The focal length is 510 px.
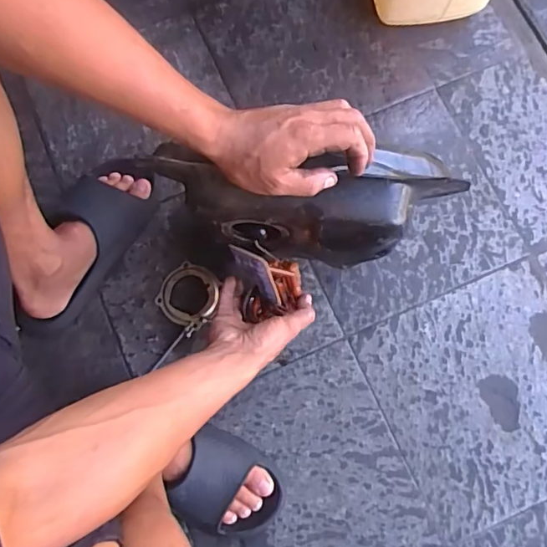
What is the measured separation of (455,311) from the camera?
71.2cm

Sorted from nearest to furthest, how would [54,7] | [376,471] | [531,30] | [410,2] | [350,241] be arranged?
[54,7]
[350,241]
[376,471]
[410,2]
[531,30]

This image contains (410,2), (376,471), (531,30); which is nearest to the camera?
(376,471)

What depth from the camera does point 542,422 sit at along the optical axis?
2.213ft

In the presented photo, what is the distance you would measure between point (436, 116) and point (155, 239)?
46.4 cm

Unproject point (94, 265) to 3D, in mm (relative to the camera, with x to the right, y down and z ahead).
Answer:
(-248, -11, 702)

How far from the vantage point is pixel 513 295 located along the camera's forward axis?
715 millimetres

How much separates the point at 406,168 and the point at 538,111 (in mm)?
416

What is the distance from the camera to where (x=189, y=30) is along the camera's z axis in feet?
2.66

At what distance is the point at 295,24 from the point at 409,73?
0.653ft

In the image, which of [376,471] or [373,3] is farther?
[373,3]

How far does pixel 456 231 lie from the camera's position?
0.74 meters

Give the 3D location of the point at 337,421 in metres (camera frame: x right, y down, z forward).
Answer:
(0.086, 0.199, 0.684)

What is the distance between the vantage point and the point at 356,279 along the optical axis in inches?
28.68

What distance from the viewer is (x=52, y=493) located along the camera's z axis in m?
0.36

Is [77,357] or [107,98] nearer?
[107,98]

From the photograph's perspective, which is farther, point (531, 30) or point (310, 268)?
point (531, 30)

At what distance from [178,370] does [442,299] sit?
0.41 meters

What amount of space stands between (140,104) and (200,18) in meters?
0.50

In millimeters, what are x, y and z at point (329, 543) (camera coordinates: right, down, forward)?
(72, 346, 648)

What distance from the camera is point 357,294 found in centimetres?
72.2

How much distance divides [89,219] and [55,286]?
3.88 inches

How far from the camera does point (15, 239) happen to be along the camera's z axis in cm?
58.9
